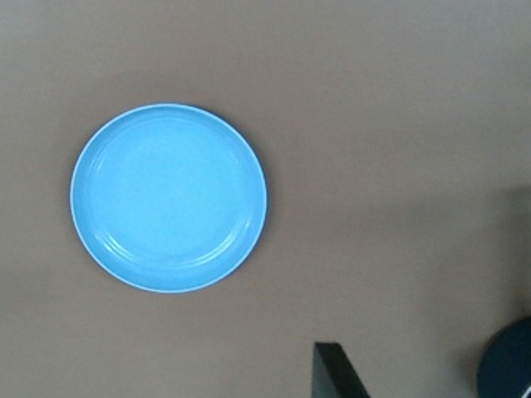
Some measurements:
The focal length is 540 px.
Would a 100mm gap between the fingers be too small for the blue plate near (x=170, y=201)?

Yes

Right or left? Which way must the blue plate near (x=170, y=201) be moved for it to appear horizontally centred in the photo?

Right

